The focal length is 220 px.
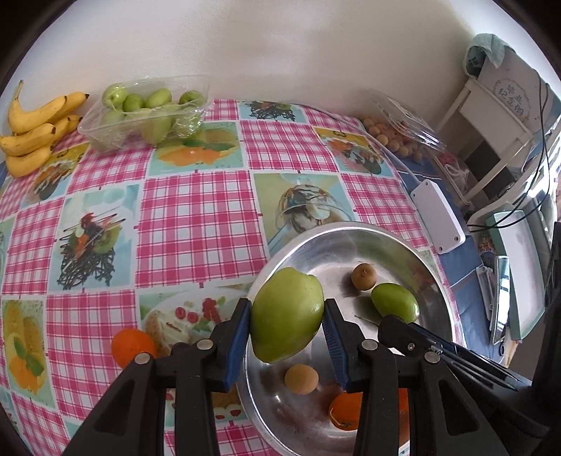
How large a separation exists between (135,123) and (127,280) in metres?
0.18

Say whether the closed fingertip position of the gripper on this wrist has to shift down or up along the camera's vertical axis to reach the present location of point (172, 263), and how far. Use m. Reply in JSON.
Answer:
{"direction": "up", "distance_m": 0.020}

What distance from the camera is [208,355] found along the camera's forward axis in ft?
0.23

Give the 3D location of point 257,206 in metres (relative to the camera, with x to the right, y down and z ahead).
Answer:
(-0.028, -0.043, 0.222)

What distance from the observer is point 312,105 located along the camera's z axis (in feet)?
1.19

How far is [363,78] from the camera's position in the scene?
0.32 meters

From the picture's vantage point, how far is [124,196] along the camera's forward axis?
0.18 meters

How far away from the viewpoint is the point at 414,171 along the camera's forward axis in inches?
14.39

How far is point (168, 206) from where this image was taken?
0.19 m

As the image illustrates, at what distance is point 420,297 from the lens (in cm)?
21.3

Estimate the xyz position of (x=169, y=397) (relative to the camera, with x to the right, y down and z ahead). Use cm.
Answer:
(-9.1, 12.0, 12.2)

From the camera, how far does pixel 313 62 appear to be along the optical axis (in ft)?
0.94

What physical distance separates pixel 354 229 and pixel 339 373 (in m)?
0.15

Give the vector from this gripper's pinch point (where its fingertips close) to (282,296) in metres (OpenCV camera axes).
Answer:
(-0.001, -0.010, -0.025)

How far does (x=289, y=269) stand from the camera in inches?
4.67

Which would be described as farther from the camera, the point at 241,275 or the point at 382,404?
the point at 241,275

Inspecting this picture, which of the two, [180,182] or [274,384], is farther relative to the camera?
[180,182]

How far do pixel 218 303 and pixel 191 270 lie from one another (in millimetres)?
38

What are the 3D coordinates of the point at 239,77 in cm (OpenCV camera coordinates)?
(-7.9, -29.5, 28.4)

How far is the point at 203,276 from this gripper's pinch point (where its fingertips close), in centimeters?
8.3

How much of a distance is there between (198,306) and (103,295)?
3.72 inches

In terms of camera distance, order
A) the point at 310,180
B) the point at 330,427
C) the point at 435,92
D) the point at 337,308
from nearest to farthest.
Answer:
the point at 337,308 → the point at 330,427 → the point at 310,180 → the point at 435,92

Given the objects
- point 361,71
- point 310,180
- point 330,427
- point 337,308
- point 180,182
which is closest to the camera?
point 337,308

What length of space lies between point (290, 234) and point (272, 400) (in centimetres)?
15.5

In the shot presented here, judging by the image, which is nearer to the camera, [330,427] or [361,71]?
[330,427]

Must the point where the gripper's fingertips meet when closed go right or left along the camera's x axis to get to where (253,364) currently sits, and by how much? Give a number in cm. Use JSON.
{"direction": "left", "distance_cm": 2.2}
